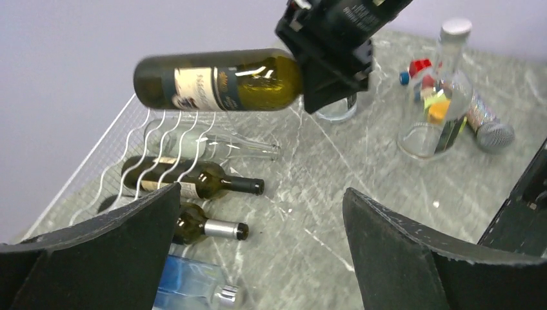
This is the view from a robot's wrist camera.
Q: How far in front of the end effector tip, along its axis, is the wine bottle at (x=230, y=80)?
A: 18.2 cm
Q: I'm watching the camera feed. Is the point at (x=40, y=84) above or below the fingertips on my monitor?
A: above
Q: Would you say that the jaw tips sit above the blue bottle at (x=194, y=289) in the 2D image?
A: yes
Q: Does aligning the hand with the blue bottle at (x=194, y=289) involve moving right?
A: no
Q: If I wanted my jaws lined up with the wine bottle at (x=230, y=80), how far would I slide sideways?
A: 4.3 cm left
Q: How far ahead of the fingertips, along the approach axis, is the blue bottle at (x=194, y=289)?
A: 2.6 cm
